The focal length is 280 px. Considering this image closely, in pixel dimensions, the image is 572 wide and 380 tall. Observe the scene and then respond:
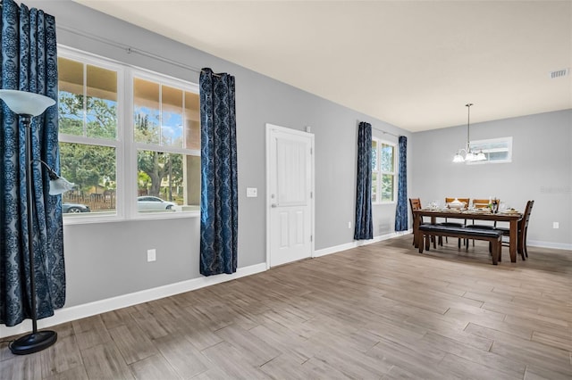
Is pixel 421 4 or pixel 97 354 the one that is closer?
pixel 97 354

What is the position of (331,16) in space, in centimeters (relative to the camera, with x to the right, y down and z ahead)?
(41, -158, 251)

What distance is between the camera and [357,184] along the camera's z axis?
541 centimetres

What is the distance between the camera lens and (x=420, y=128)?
6898 mm

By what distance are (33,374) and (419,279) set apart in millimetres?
3623

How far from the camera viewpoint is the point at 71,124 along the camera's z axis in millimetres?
2416

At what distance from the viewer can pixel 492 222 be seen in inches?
248

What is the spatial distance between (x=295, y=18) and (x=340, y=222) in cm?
349

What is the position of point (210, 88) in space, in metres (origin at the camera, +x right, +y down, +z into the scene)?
(-0.85, -1.15, 3.12)

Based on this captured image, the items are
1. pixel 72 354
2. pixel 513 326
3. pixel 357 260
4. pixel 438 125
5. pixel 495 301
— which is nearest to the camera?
pixel 72 354

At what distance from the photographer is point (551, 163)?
5.45 metres

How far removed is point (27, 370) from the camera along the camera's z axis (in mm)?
1686

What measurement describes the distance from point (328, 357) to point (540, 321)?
6.25ft

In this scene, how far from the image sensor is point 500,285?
10.5 ft

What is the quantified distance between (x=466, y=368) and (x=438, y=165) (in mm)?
6160

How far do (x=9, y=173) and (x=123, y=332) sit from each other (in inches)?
56.8

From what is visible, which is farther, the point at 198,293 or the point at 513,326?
the point at 198,293

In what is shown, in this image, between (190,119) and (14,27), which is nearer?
(14,27)

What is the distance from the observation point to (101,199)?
256 cm

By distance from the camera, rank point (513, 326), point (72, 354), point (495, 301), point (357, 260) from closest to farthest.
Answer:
point (72, 354)
point (513, 326)
point (495, 301)
point (357, 260)

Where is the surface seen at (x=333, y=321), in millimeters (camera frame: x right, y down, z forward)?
(403, 1111, 2328)

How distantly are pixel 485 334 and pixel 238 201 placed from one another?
2700mm

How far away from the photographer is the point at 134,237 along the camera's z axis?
268cm
